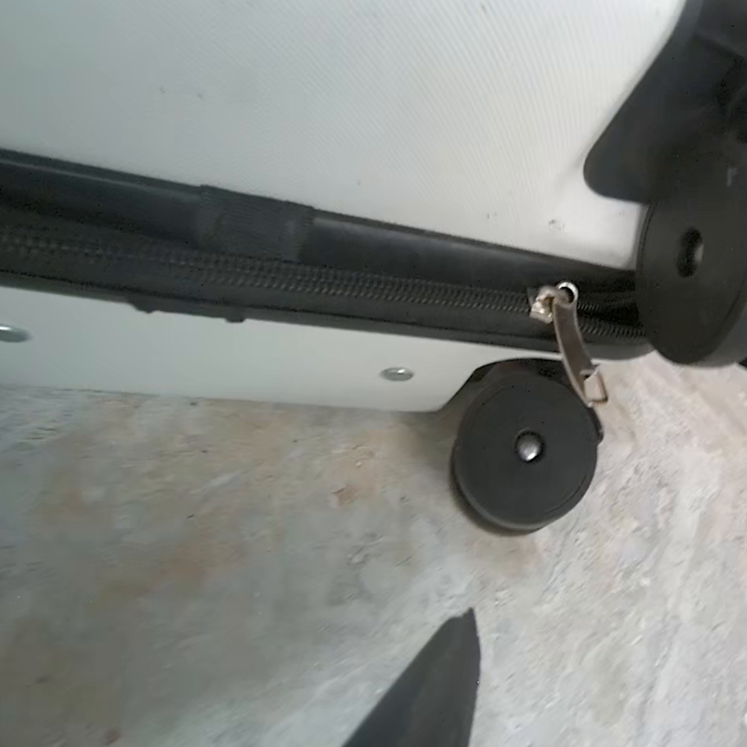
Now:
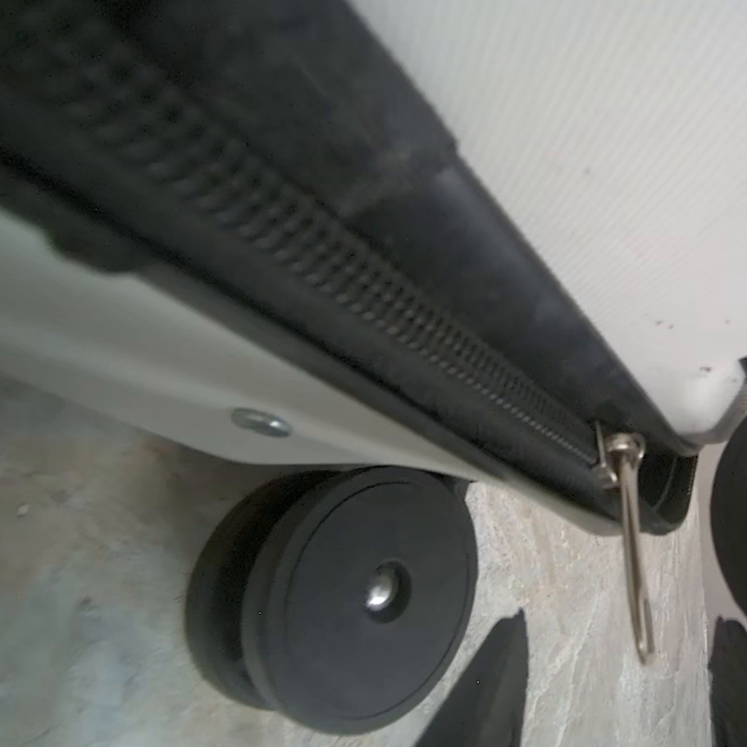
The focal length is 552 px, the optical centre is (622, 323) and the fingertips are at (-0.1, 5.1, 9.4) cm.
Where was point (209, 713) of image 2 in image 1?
[489, 544]
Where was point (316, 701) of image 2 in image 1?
[519, 516]
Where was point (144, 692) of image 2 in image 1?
[449, 536]
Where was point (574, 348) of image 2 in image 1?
[458, 257]
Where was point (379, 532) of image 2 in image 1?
[509, 417]
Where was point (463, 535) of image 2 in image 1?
[581, 406]
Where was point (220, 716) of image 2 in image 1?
[496, 545]
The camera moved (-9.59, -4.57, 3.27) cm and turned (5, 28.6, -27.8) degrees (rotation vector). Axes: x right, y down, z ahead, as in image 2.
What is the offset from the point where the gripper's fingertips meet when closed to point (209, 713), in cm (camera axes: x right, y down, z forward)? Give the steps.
In image 1: (489, 544)
Lens distortion: small, but non-square pixels can throw off triangulation
Depth ~ 13.5 cm
Right of the camera ~ -10.1 cm
Down from the camera ~ 8.9 cm
From the fingertips = (right, down, depth) - fingertips = (-10.1, 8.9, 13.5) - (-0.1, 5.1, 9.4) = (-10.0, 3.8, 4.1) cm
Would closing now pinch that exact spot? no
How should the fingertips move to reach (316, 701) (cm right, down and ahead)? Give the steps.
In image 1: (519, 516)
Lens distortion: small
Corrected for the turn = (519, 516) rotated by (-5, -28.6, 27.8) degrees = (36, 464)
Disparity in x = 36 - 316 = -280 px
Pixels from centre = 36 - 622 = -586 px
Depth = (focal length * move right - pixels from centre * move ahead) / disparity = (552 * (-9.59) - (-586) * 3.27) / (-280) = (-5293.68 - (-1916.22)) / (-280) = -3377.46 / (-280) = 12.1 cm
Right of the camera ~ -6.7 cm
Down from the camera ~ 7.8 cm
From the fingertips = (right, down, depth) - fingertips = (-6.7, 7.8, 12.1) - (-0.1, 5.1, 9.4) = (-6.6, 2.7, 2.7) cm
Would closing now pinch that exact spot? no
